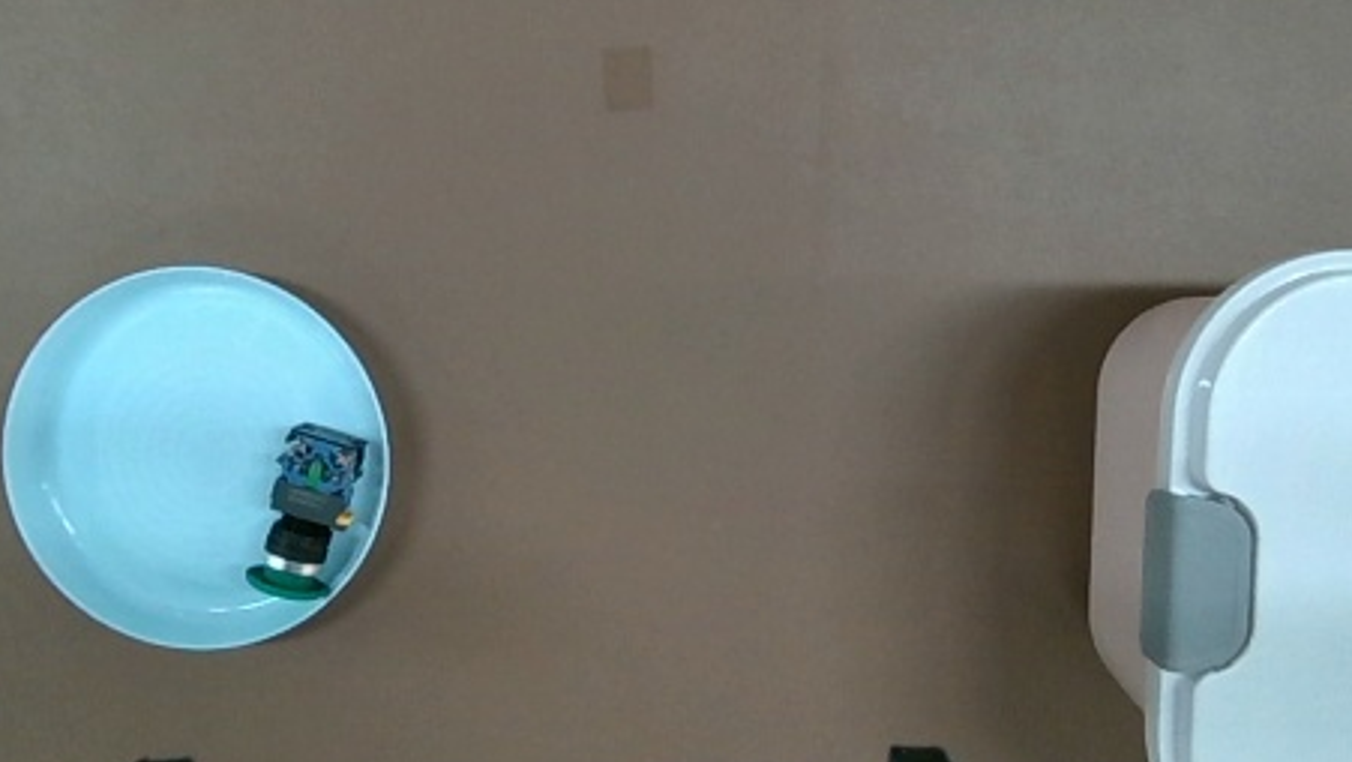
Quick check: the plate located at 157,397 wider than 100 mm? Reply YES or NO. YES
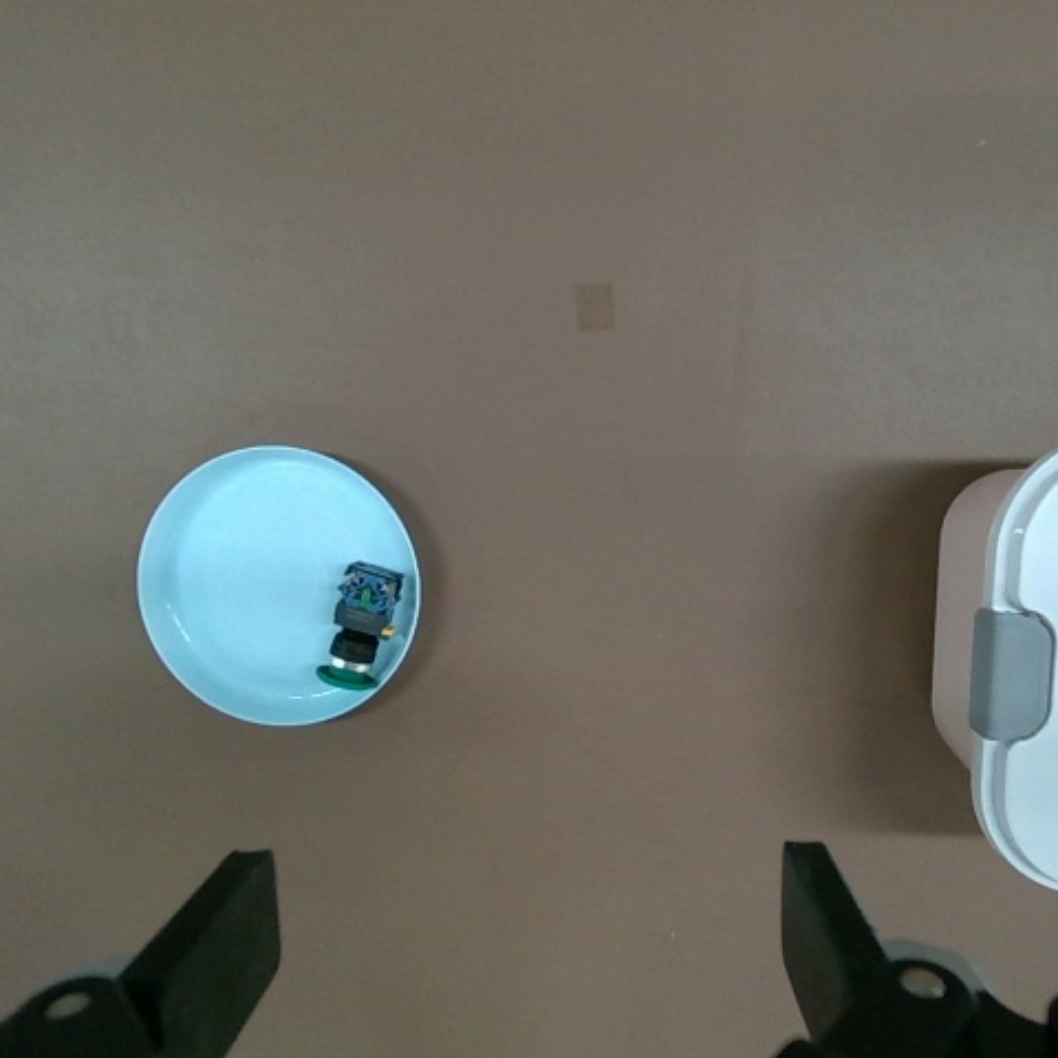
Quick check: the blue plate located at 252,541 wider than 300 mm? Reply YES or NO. NO
